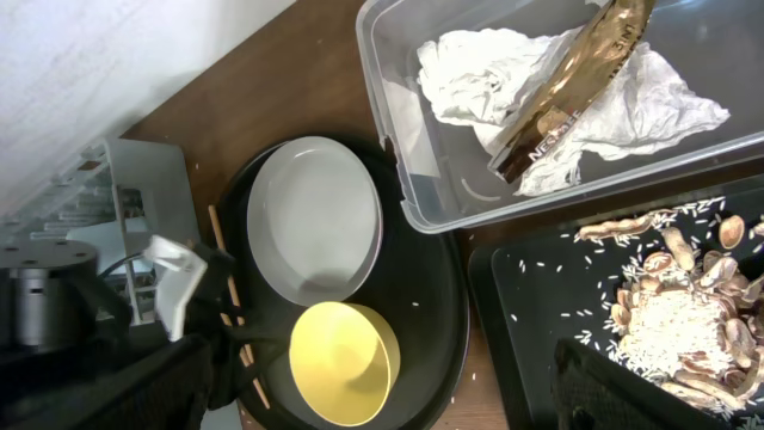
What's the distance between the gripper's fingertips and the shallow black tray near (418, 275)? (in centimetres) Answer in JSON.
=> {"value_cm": 29.2}
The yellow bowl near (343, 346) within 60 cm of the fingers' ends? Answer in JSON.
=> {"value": true}
